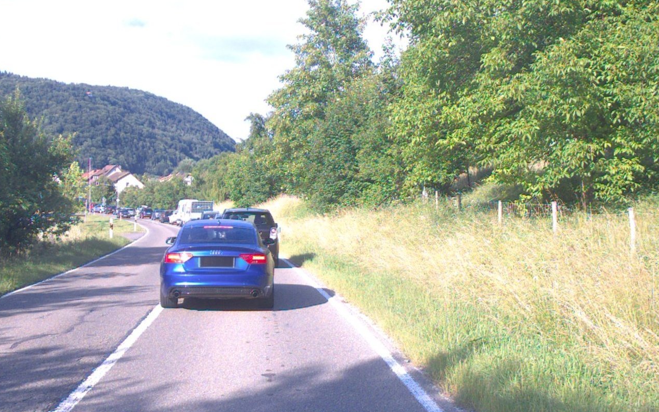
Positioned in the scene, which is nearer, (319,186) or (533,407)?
(533,407)

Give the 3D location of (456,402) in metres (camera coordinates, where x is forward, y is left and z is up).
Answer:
(6.96, -1.06, -1.57)

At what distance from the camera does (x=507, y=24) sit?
729 inches

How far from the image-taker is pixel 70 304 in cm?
1364

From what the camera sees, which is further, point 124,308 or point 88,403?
point 124,308

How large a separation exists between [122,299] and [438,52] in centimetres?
1015

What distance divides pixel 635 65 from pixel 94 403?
1518 centimetres

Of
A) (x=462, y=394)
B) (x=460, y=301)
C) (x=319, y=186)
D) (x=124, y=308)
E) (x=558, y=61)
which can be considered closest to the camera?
(x=462, y=394)

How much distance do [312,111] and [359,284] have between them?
36.0 meters

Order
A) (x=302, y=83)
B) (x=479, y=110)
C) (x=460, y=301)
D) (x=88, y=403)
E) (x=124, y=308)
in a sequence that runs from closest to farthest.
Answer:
(x=88, y=403)
(x=460, y=301)
(x=124, y=308)
(x=479, y=110)
(x=302, y=83)

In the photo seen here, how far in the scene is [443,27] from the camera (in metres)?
20.1

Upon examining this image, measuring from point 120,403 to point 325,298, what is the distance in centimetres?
878

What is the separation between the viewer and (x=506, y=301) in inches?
454

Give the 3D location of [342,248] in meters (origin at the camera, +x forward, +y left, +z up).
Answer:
(27.99, -0.44, -1.35)

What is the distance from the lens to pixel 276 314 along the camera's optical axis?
12.7 metres

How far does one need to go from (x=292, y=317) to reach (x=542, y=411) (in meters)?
7.26

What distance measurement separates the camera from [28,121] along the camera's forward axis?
93.0 ft

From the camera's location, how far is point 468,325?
10.2 meters

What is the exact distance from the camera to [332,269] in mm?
21243

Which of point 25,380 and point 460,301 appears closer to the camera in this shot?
point 25,380

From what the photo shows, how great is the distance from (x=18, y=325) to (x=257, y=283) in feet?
11.3

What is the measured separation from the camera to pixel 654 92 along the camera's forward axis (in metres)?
18.2

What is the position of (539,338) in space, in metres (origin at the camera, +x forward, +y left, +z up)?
(9.16, -2.30, -1.38)
